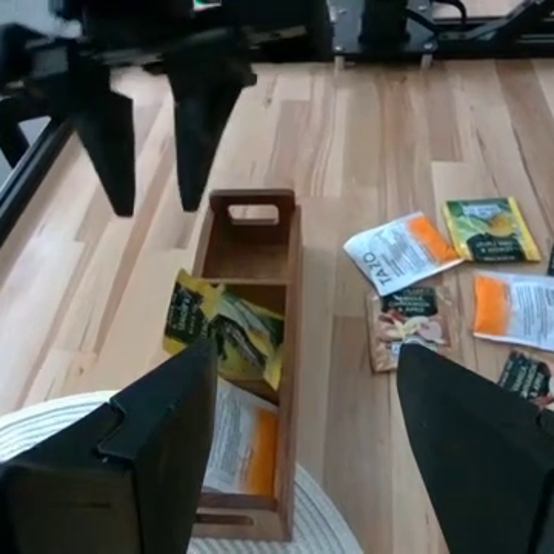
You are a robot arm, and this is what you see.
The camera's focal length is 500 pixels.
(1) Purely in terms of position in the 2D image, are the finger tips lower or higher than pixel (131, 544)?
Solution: higher
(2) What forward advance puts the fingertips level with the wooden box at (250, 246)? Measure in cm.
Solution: approx. 32.5 centimetres
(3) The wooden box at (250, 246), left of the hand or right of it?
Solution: left
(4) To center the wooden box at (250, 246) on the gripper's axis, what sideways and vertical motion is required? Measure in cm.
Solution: 3.1 centimetres left and 6.6 centimetres down
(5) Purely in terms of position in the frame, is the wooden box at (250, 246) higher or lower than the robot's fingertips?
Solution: higher
